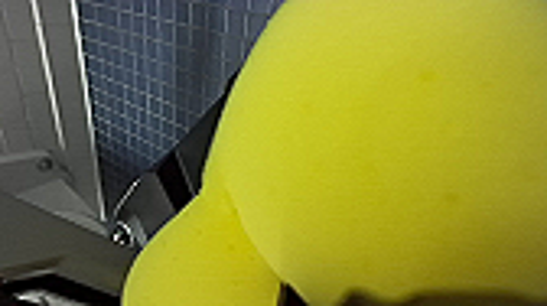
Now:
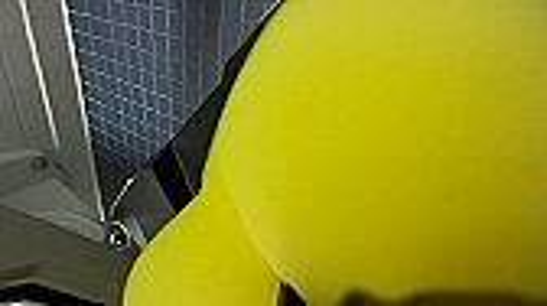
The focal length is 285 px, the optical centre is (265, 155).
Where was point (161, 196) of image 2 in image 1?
[164, 200]
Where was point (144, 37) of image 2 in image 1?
[152, 46]
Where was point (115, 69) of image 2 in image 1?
[122, 76]
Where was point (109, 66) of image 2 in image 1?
[115, 73]
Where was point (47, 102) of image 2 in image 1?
[55, 105]
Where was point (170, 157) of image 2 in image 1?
[174, 164]
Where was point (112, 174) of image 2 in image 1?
[115, 176]
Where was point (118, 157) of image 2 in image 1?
[122, 161]
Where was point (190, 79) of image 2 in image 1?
[194, 88]
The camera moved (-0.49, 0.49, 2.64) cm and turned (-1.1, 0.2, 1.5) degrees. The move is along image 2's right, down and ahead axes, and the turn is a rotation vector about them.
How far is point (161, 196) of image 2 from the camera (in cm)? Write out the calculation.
Same point in image 1: (164, 200)
Lens distortion: small
Without the rotation = (164, 200) rotated by (1.1, -0.2, -1.5) degrees = (164, 197)
Parallax in x = 164 - 161 = 3 px, too small to triangulate
Depth by eye ≈ 41.3 cm
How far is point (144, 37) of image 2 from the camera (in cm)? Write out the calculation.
Same point in image 1: (152, 46)
Lens distortion: small
Without the rotation = (152, 46) rotated by (1.1, -0.2, -1.5) degrees = (147, 43)
Parallax in y = 43 - 37 = 6 px, too small to triangulate
Depth by eye ≈ 71.8 cm
